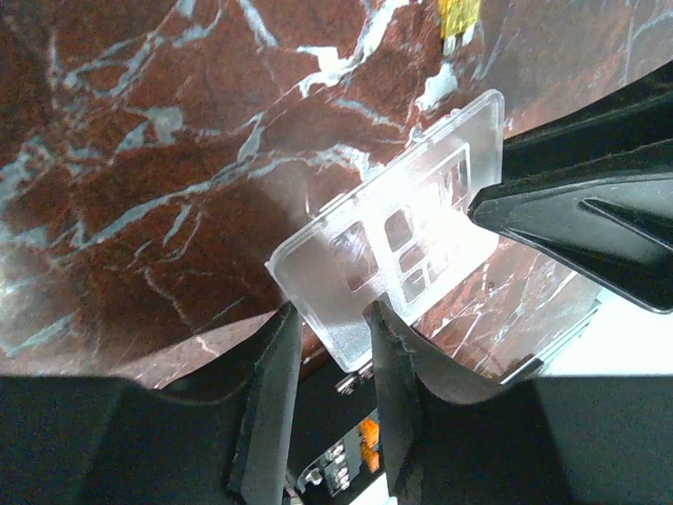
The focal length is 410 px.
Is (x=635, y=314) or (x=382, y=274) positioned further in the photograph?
(x=635, y=314)

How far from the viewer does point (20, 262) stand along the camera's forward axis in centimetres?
8.8

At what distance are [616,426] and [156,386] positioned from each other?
0.132 m

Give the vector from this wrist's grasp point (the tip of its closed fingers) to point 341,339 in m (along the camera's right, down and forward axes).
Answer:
(0.007, 0.014, 0.003)

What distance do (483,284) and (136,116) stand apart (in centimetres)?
24.0

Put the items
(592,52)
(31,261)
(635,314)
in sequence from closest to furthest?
(31,261)
(592,52)
(635,314)

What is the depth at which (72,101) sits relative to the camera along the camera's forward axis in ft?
0.260

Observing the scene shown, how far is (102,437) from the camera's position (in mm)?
32

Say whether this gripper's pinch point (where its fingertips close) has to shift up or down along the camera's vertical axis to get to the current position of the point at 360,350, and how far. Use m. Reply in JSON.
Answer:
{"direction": "down", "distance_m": 0.020}

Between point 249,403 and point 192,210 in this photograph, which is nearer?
point 249,403

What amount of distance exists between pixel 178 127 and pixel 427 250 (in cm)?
9.6

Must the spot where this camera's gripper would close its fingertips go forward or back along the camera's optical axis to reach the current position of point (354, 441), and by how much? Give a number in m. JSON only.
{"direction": "forward", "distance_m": 0.048}

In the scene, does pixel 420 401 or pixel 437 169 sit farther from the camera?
pixel 437 169

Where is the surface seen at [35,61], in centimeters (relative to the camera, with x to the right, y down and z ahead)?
(-5.4, -3.4, 7.3)

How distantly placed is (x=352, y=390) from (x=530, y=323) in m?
0.308

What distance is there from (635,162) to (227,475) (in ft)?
0.440

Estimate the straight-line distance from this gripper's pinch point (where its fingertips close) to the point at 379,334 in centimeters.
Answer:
3.6

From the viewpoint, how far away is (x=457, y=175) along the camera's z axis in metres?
0.139

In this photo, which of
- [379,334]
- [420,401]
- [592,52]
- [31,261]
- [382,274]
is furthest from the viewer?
[592,52]

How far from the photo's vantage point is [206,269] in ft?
0.397

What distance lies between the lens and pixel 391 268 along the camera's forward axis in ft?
0.476

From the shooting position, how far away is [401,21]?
0.120 metres

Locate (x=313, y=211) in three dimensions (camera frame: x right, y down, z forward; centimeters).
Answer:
(-0.8, -1.4, 13.8)

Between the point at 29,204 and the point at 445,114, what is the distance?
134mm

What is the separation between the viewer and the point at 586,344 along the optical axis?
0.716 metres

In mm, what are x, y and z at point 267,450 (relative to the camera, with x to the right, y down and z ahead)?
(-14, 40, 84)

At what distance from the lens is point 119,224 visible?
98 millimetres
